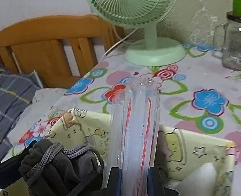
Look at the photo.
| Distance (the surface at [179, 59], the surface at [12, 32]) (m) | 0.864 |
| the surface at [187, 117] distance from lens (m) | 0.345 |
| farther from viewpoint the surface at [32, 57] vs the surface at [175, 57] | surface at [32, 57] |
